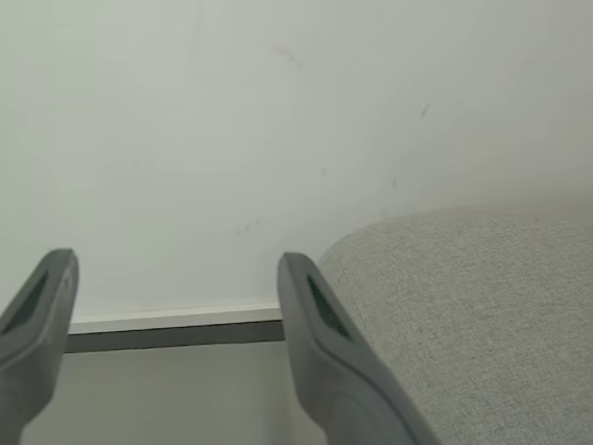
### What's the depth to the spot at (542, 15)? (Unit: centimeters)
about 64.2 centimeters

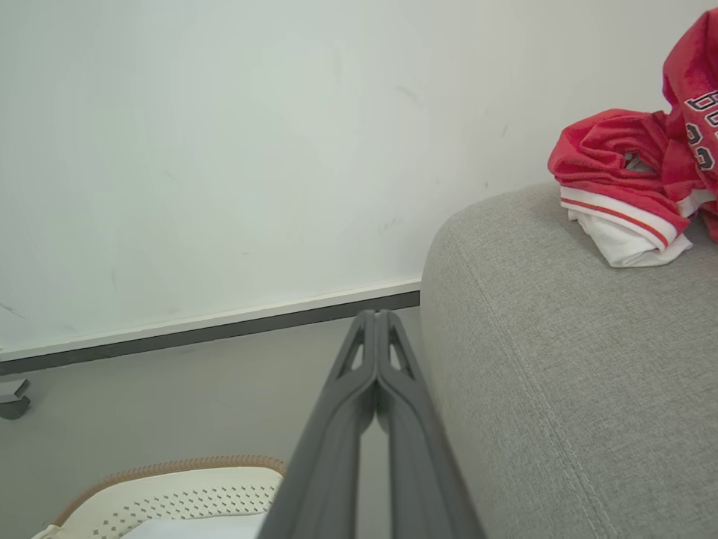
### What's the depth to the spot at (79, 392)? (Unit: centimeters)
about 79.9 centimeters

